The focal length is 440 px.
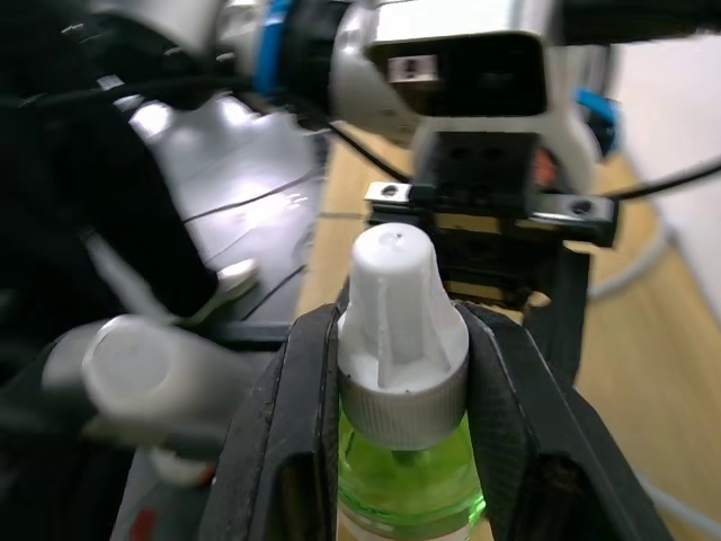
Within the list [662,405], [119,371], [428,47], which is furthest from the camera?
[119,371]

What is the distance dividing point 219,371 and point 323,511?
0.35 m

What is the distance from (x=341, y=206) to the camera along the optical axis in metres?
0.42

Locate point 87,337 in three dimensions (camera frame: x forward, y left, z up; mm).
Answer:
(333, 211, -52)

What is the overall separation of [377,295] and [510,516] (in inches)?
1.54

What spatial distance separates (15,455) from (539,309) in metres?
0.34

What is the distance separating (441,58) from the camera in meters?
0.11

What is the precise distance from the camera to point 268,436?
2.44 inches

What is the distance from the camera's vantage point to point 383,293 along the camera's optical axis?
0.244ft

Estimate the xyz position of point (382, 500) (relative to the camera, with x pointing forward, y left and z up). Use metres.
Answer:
(0.102, -0.005, -0.054)

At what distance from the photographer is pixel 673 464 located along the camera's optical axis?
23.3cm

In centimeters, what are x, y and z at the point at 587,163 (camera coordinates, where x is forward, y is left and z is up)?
(14.2, -7.3, 3.4)

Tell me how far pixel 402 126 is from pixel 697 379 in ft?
0.76

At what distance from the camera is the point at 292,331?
0.08 m

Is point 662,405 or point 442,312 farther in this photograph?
point 662,405

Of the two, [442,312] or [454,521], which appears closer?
[442,312]

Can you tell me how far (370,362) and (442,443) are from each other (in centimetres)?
2.8

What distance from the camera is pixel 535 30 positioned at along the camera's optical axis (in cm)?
9.3

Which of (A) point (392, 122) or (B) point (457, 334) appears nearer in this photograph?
(B) point (457, 334)

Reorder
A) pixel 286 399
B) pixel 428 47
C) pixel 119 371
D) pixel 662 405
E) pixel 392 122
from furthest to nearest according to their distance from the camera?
pixel 119 371 > pixel 662 405 > pixel 392 122 > pixel 428 47 > pixel 286 399

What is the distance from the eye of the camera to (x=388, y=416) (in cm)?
8.1

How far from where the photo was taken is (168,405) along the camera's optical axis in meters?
0.34

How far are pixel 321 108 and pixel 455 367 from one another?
0.16 meters
